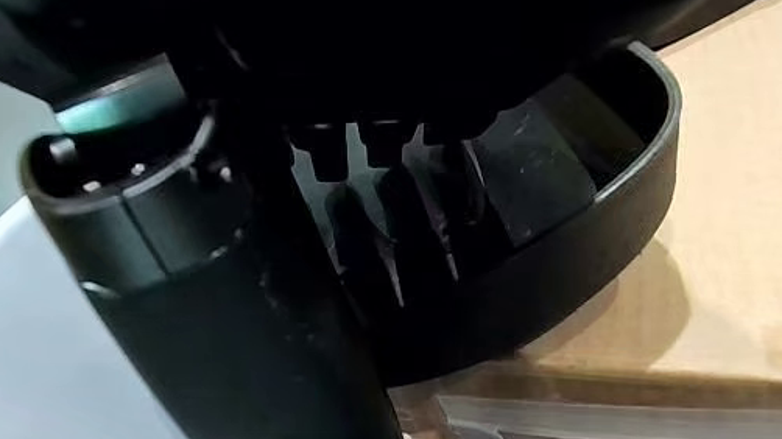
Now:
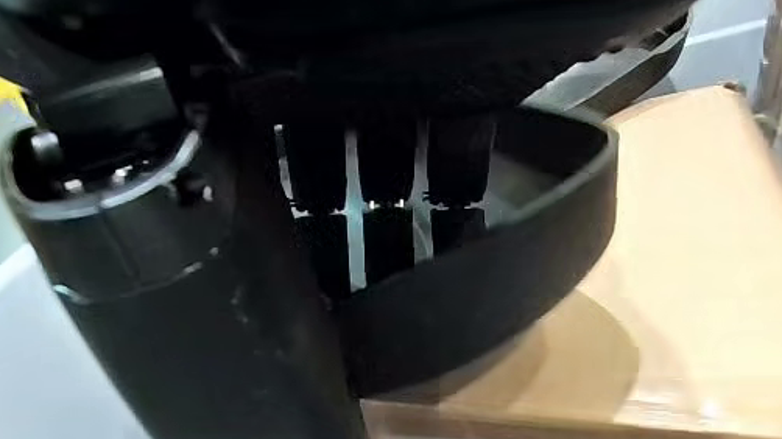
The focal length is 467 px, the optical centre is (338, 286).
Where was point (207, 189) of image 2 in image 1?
on the gripper
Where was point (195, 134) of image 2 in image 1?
on the gripper
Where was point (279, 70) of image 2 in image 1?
on the gripper
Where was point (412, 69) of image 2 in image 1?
on the gripper
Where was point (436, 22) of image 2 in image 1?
on the gripper
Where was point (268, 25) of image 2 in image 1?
on the gripper
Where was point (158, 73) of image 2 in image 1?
on the gripper
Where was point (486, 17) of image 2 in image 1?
on the gripper
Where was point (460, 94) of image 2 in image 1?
on the gripper
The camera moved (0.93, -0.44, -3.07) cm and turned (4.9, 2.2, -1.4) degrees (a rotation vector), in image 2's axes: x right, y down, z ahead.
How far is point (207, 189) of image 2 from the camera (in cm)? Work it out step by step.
Same point in image 1: it moves with the camera, so can't triangulate
Depth ≈ 5.1 cm
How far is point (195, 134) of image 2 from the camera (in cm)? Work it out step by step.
Same point in image 1: it moves with the camera, so can't triangulate
Depth ≈ 5.1 cm
